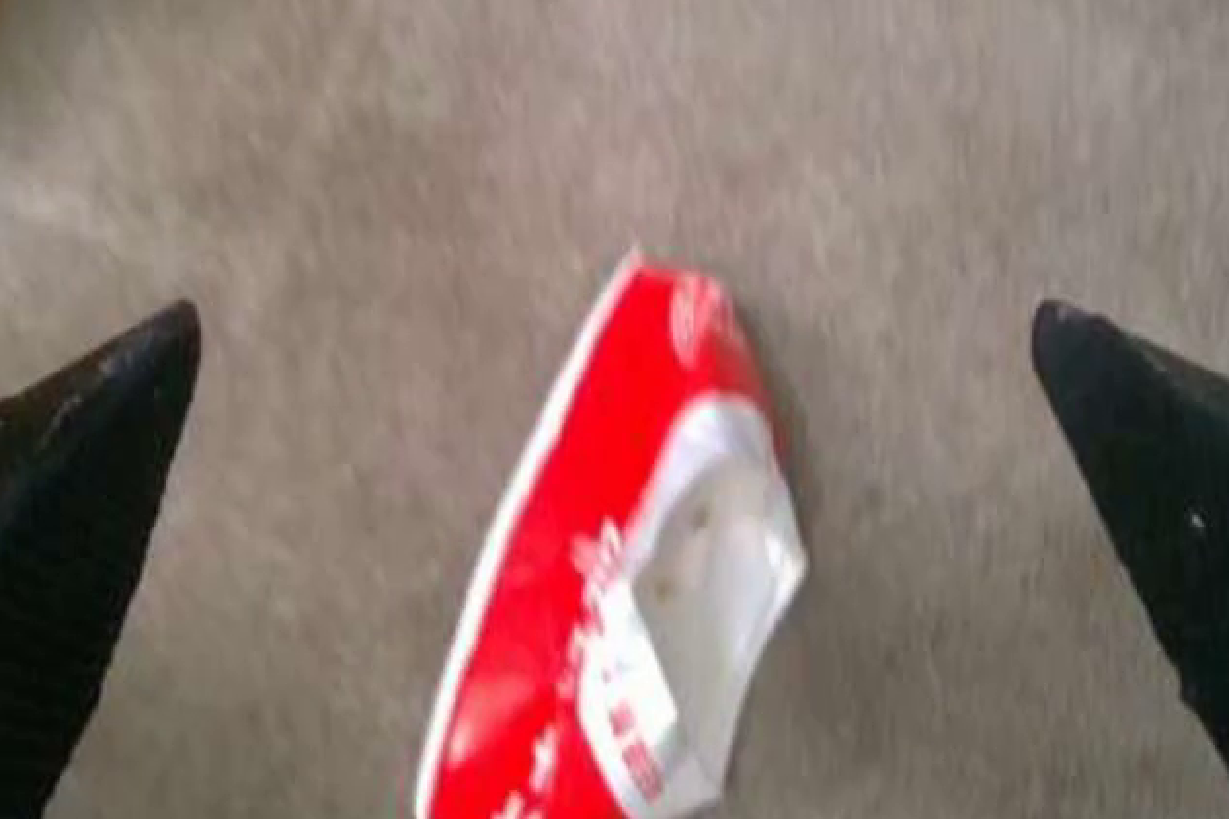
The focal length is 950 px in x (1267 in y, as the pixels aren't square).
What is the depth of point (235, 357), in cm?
37.4
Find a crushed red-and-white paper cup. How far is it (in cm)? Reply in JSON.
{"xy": [642, 564], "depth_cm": 27.8}
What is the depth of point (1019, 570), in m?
0.30
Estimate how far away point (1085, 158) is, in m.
0.34
